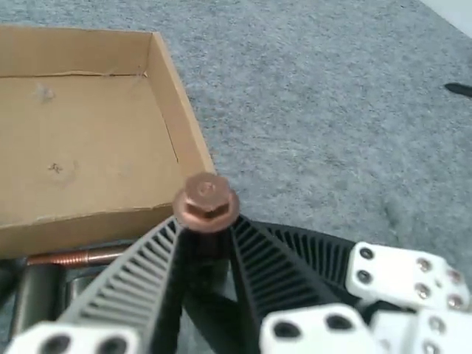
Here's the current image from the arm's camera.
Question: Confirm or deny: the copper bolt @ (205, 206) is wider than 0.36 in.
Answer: Yes

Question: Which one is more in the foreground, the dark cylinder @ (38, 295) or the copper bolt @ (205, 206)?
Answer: The copper bolt is closer.

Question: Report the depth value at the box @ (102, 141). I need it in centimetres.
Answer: It's roughly 23.6 cm from the lens.

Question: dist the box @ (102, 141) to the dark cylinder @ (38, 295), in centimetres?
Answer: Close to 11.2 cm.

